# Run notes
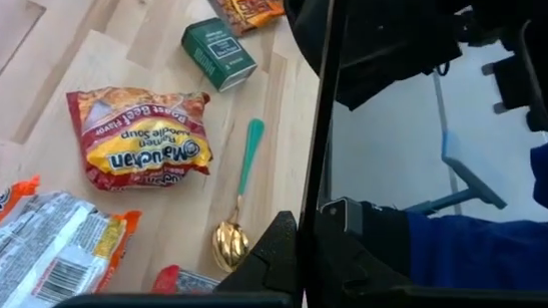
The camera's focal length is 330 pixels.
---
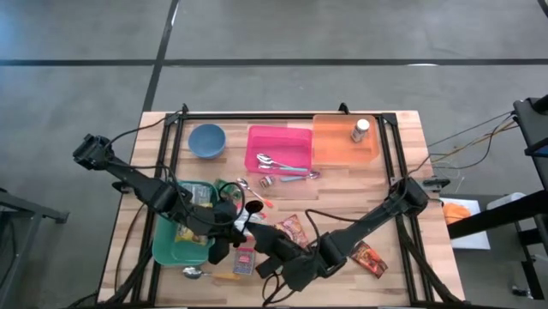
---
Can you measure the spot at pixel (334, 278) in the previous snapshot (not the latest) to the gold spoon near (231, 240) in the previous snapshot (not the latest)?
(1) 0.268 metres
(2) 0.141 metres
(1)
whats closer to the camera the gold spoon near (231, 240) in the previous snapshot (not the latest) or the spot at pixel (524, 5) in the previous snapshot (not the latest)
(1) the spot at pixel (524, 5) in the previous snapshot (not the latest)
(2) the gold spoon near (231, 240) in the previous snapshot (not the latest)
(1)
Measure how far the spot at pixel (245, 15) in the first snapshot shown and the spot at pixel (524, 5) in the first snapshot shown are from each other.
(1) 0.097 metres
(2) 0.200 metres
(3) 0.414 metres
(3)
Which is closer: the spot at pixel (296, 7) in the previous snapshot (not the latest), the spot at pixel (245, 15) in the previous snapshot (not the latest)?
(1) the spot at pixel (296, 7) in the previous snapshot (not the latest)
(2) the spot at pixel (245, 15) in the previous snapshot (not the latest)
(1)
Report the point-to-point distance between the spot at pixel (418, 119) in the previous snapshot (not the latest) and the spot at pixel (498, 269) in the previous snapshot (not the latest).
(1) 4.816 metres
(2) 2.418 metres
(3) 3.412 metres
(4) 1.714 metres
(4)
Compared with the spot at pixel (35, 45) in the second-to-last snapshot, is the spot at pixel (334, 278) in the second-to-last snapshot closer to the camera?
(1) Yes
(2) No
(1)
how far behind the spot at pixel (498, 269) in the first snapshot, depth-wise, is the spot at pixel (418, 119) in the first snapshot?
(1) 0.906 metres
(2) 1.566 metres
(2)
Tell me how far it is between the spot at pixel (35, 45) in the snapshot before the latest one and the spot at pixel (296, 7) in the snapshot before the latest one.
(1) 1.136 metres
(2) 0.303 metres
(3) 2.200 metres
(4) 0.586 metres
(2)
